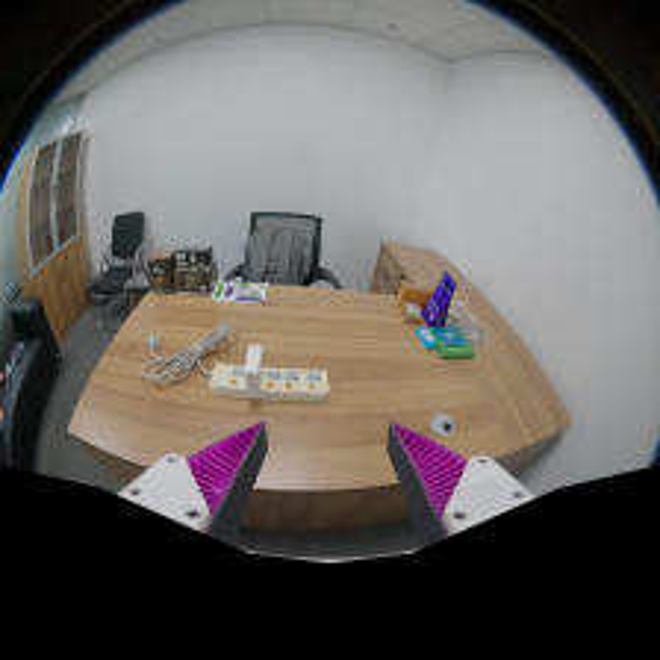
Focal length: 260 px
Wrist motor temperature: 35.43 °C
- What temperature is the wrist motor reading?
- The wrist motor reads 35.43 °C.
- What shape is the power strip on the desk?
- It is a long, thin rectangle.
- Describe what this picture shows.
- A fisheye view of an office shows a two-fingered gripper in front of a wooden desk holding a power strip, a coiled cable and some small items, with chairs and a cabinet behind it.
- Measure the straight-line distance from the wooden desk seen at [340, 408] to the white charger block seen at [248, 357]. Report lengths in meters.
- 0.231 m
